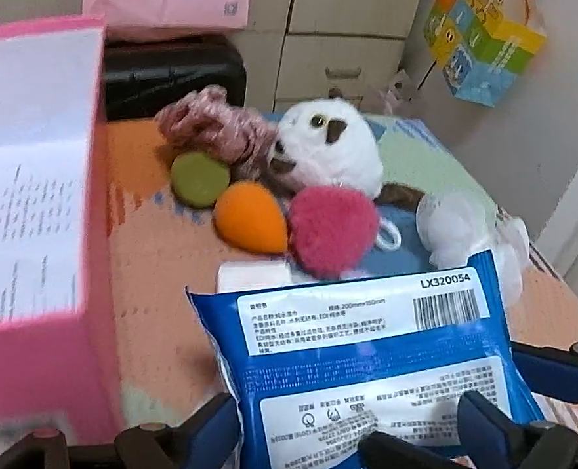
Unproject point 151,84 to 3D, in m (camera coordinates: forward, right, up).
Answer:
(0.837, -0.252, 0.273)

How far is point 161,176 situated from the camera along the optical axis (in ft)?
1.203

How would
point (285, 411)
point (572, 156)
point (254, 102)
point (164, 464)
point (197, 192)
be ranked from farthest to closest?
1. point (254, 102)
2. point (572, 156)
3. point (197, 192)
4. point (285, 411)
5. point (164, 464)

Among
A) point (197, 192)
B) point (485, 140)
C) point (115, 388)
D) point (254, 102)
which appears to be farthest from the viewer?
point (254, 102)

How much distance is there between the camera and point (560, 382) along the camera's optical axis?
0.510 ft

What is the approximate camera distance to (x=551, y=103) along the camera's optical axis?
2.575 feet

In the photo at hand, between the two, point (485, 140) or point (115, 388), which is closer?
point (115, 388)

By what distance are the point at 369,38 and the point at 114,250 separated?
1067mm

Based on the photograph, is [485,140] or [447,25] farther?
[485,140]

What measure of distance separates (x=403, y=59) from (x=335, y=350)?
1.255m

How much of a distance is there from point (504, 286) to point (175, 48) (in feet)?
2.598

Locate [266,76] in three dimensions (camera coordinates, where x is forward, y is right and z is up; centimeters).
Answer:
(116.9, -6.1, 39.2)

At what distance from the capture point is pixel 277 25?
107.9 centimetres

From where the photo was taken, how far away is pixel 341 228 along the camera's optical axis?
11.76 inches

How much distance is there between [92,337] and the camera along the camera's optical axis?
14.4 centimetres

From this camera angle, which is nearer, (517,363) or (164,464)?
(164,464)

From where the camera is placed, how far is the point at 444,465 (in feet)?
0.391

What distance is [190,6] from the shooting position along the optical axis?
2.730 ft

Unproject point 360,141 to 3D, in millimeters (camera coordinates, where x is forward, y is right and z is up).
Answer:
(333, 48, 65)

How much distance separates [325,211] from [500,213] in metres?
0.196

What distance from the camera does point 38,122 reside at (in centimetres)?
36.0

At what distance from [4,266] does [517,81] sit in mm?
916

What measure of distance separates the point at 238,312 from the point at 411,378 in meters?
0.062
